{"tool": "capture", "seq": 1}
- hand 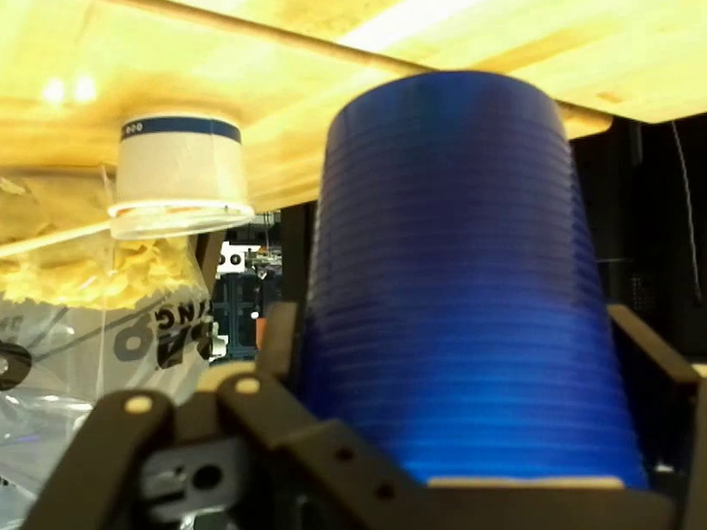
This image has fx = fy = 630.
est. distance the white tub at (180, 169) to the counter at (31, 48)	111 mm
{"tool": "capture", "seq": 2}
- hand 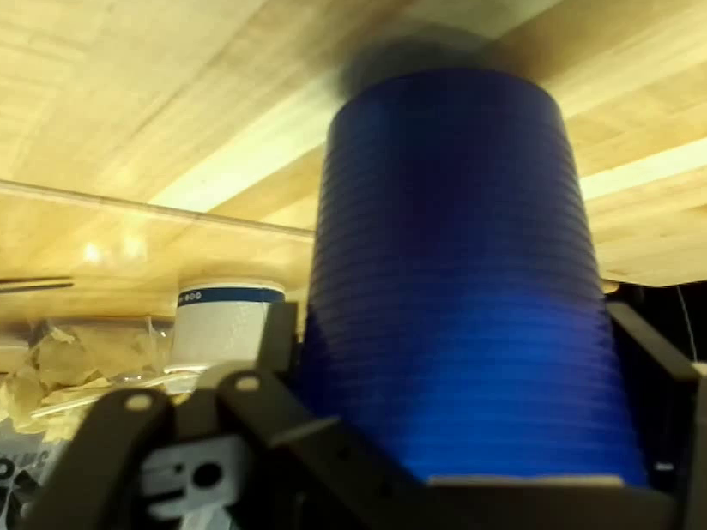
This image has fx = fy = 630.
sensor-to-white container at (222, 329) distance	425 mm
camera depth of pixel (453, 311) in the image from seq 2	127 mm
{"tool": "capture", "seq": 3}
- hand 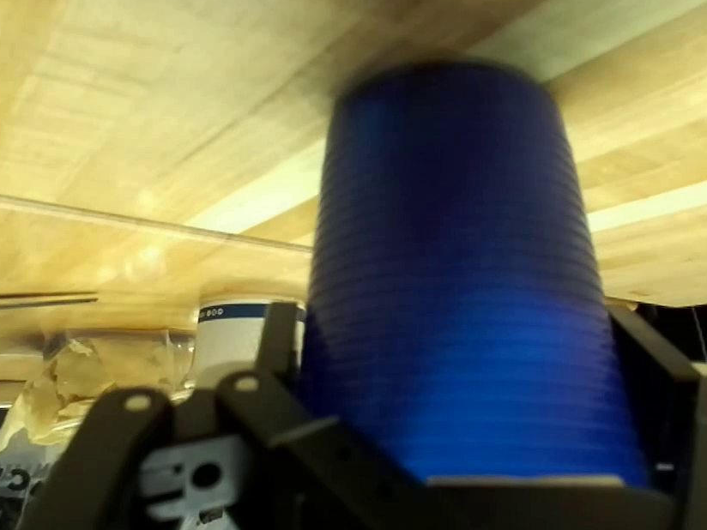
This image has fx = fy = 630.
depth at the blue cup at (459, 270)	128 mm
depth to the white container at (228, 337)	433 mm
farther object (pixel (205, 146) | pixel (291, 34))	pixel (205, 146)
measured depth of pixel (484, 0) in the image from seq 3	128 mm
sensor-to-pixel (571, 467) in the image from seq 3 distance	115 mm
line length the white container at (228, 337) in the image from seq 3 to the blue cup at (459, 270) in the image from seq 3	327 mm
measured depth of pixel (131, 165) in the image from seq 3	206 mm
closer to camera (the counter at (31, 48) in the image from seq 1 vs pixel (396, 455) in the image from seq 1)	pixel (396, 455) in the image from seq 1
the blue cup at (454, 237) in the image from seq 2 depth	135 mm
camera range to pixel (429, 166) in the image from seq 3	140 mm
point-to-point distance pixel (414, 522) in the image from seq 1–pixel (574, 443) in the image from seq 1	55 mm
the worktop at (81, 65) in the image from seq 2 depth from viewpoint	159 mm
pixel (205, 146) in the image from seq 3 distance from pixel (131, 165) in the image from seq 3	31 mm
